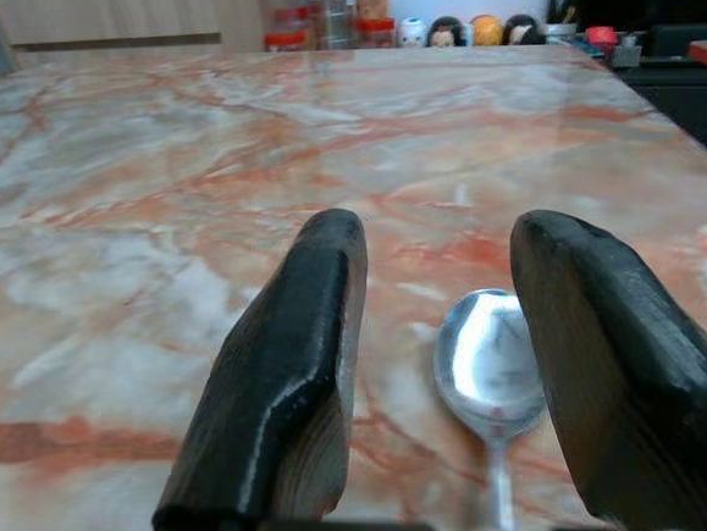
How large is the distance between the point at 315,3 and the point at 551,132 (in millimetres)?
1077

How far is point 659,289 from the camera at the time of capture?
65 millimetres

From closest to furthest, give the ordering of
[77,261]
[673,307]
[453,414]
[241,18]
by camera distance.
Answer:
[673,307] < [453,414] < [77,261] < [241,18]

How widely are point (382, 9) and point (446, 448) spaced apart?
1373 mm

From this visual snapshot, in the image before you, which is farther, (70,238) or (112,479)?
(70,238)

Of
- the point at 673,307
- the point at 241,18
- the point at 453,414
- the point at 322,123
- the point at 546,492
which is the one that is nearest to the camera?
the point at 673,307

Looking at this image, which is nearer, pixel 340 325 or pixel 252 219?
pixel 340 325

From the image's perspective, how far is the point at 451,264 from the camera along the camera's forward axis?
0.771 ft

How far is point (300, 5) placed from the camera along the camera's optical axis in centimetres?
126.3

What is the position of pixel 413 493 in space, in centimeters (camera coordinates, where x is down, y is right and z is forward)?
(6.4, 1.7, 13.9)

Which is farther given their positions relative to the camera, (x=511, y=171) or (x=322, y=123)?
(x=322, y=123)

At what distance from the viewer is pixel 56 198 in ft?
1.109

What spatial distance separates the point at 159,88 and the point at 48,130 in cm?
16.2

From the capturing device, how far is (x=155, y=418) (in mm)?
169

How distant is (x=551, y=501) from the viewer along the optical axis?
13.3 cm

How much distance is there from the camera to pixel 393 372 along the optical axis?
0.586 feet

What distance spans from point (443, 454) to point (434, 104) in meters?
0.391

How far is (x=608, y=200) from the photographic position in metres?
0.280

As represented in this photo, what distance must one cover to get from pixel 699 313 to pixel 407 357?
0.120m

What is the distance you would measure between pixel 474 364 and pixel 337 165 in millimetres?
226

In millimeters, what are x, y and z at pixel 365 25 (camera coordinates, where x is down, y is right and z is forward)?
(-651, 33, 1309)

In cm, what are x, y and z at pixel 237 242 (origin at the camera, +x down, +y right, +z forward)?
(-1.3, -6.2, 26.6)

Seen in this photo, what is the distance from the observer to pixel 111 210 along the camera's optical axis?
0.314m
